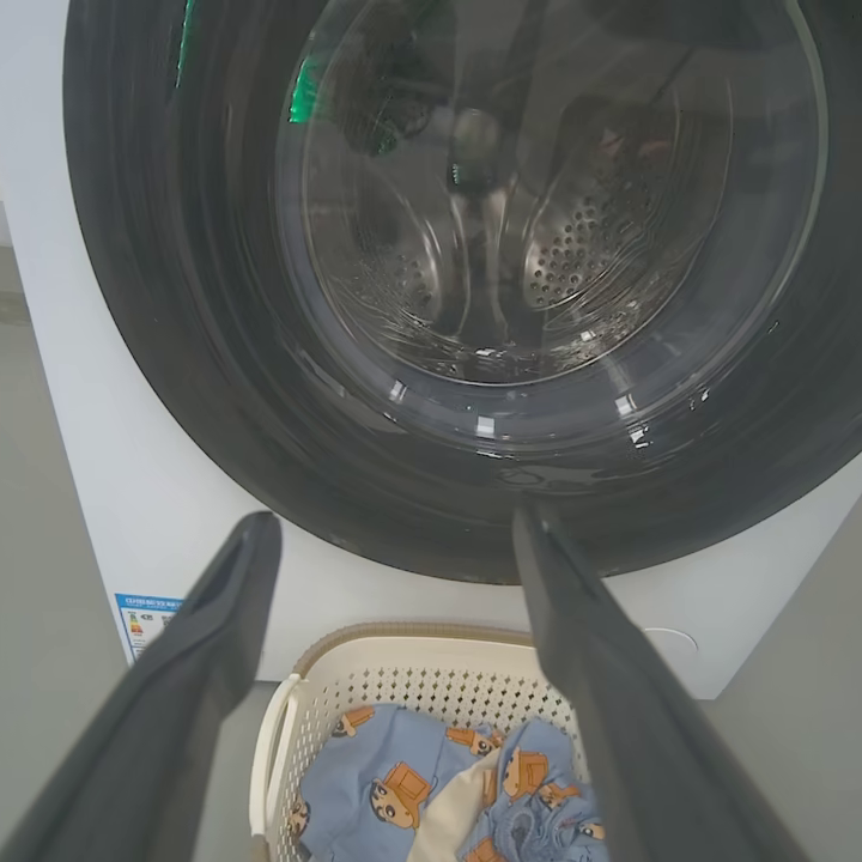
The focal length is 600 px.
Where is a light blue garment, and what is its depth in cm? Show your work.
Position in the image: (392, 758)
Endpoints: (328, 740), (421, 809)
Size in the image = sqrt((421 - 328)^2 + (809 - 740)^2) = 116 px
Real size ≈ 8.9 cm
Distance from the camera = focal length * real size / size in the image = 600 * 8.9 / 116 = 46.0 cm
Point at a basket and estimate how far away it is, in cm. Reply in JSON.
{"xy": [460, 672], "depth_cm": 50.7}
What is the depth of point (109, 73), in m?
0.261
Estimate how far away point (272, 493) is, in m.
0.392
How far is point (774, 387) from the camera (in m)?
0.354
